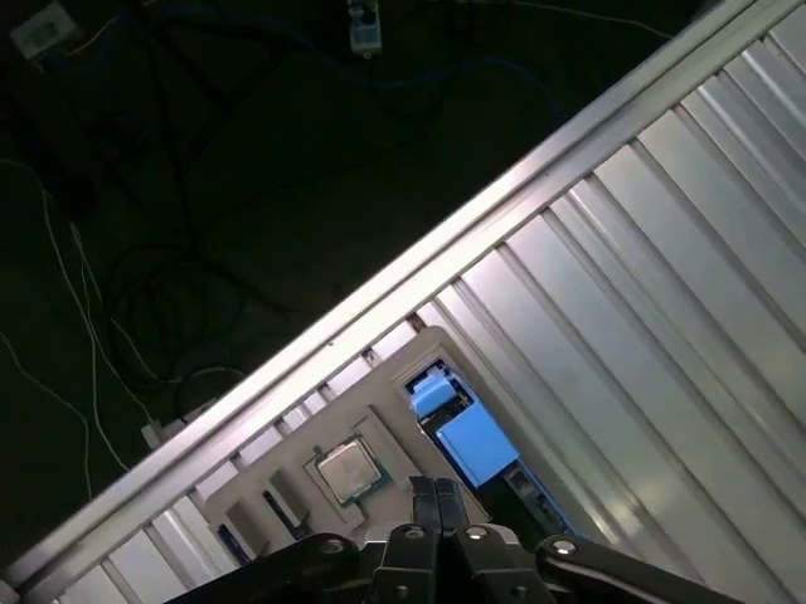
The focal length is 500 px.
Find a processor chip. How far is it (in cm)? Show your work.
Location: (348, 468)
Edge pixels: (335, 448), (364, 492)
Size in pixels = sqrt((364 - 335)**2 + (492 - 448)**2) = 53 px
Physical size ~ 3.5 cm
Depth = focal length * physical size / size in pixels = 500 * 3.5 / 53 = 33.0 cm
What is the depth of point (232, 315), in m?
1.19
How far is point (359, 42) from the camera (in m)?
1.19
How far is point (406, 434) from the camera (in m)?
0.34
